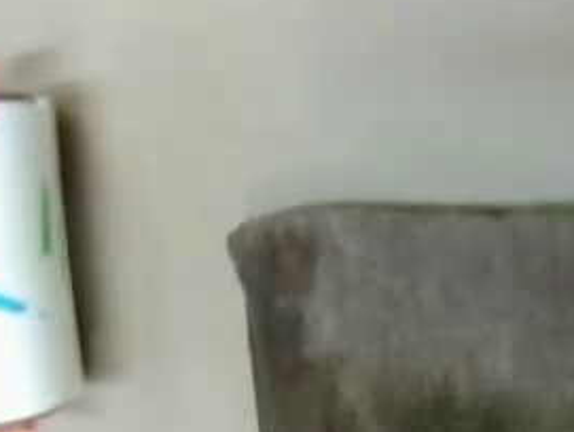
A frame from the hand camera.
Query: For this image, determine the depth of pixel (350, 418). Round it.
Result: Somewhere near 22 cm.
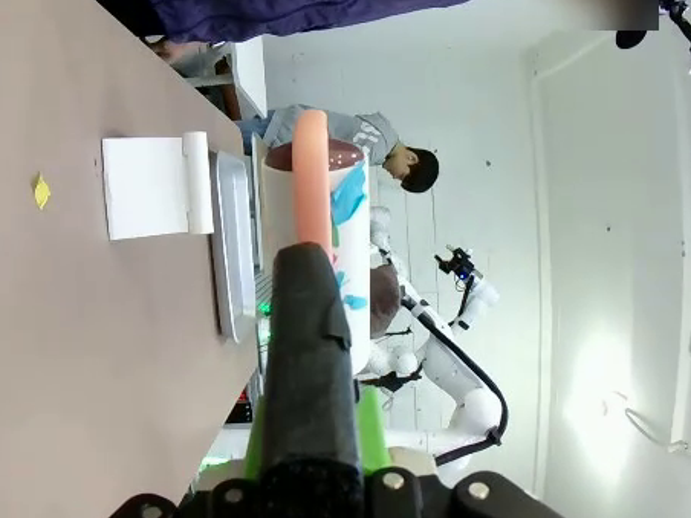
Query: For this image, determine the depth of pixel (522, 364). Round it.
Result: Somewhere near 430 cm.
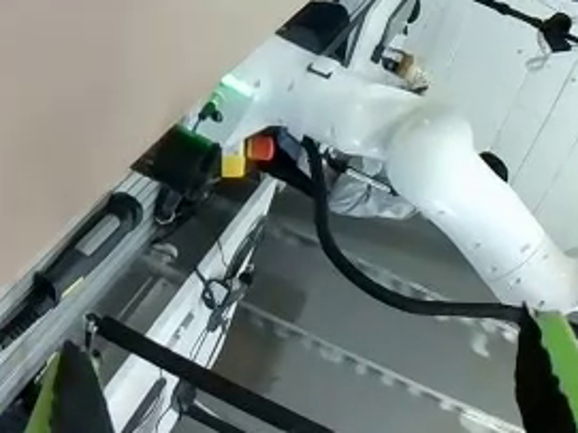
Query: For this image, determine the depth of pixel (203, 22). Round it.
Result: Somewhere near 58 cm.
